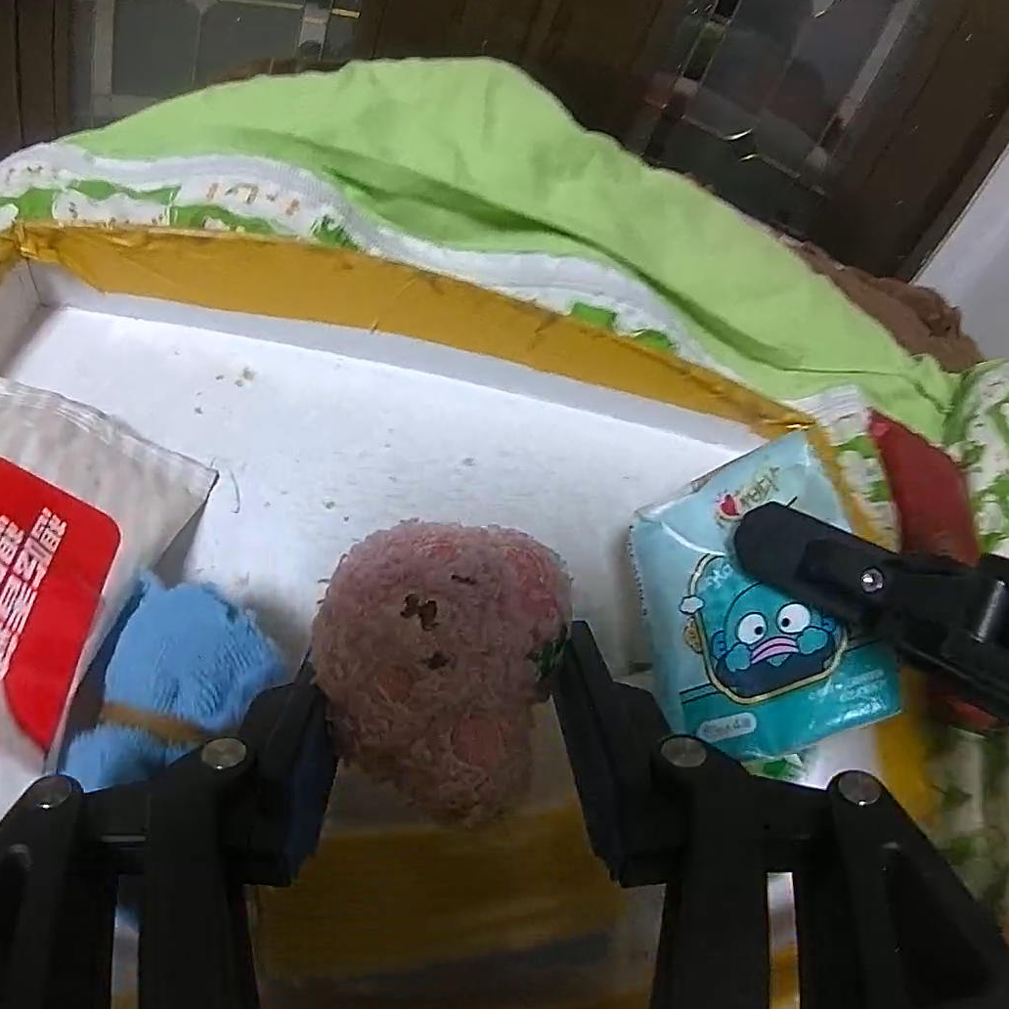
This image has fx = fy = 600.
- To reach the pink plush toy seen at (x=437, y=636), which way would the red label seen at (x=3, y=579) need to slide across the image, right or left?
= right
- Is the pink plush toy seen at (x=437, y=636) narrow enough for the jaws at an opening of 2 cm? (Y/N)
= N.
